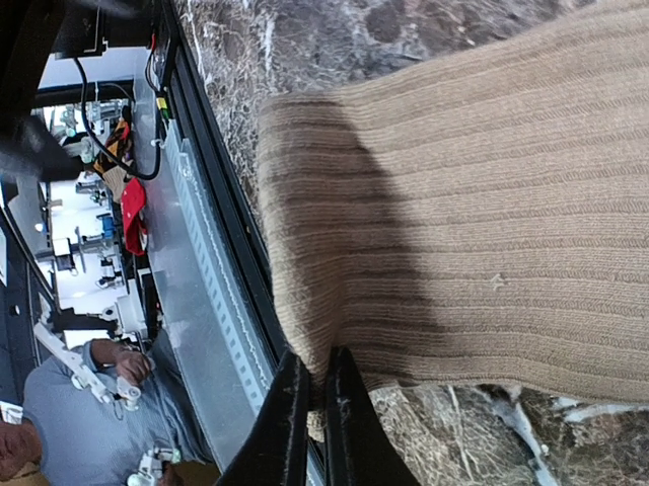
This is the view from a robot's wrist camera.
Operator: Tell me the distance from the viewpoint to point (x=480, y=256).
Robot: 8.5 cm
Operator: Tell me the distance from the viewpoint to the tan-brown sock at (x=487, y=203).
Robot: 8.2 cm
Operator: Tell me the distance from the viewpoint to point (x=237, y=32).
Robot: 21.2 cm
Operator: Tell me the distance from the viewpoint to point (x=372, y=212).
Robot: 10.6 cm
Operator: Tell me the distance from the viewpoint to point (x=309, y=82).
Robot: 14.9 cm
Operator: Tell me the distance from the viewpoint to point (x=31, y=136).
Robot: 11.8 cm
